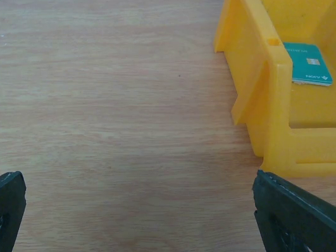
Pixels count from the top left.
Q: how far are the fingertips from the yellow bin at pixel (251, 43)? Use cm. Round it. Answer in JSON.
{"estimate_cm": 14}
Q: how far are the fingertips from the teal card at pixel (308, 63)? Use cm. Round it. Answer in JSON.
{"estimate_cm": 23}
